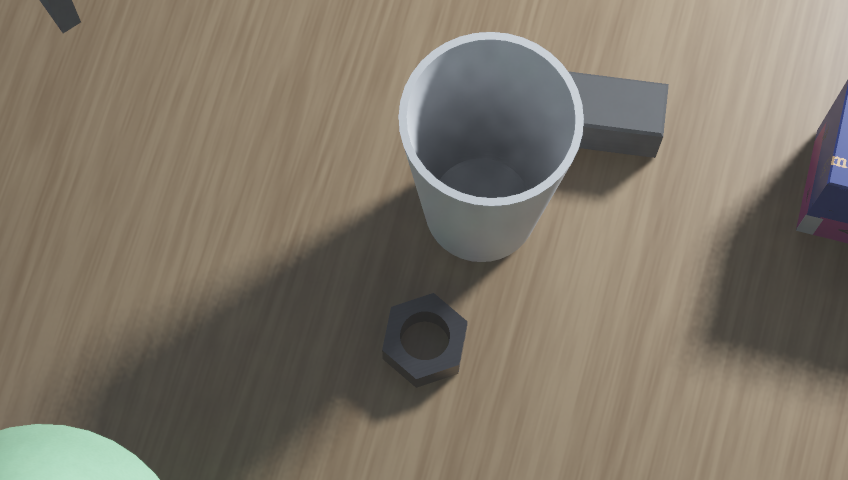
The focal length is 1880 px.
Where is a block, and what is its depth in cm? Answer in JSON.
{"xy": [621, 114], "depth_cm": 78.3}
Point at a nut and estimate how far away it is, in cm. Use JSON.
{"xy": [431, 314], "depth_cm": 77.3}
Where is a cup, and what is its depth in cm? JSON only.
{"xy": [488, 140], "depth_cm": 78.6}
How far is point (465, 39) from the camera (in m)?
0.704
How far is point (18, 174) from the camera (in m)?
0.804
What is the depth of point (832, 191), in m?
0.744
